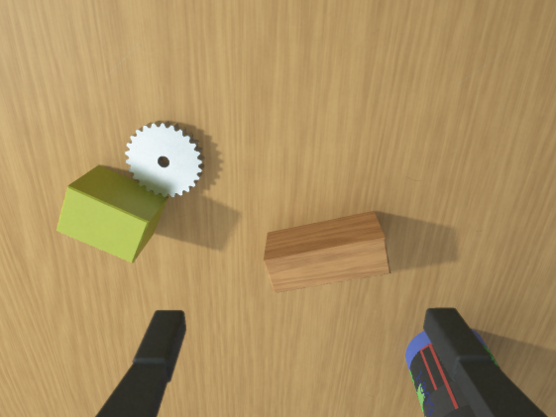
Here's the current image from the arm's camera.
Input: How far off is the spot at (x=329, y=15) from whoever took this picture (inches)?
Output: The depth is 8.8 in.
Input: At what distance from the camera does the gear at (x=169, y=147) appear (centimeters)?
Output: About 25.4 cm from the camera.
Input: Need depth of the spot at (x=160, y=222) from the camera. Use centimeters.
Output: Looks like 29.2 cm.
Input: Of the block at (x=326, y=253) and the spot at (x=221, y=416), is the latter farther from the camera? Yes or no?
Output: yes
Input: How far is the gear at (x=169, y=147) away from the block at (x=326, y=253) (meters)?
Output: Best guess: 0.130 m.
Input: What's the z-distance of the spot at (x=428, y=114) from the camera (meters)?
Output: About 0.246 m from the camera.
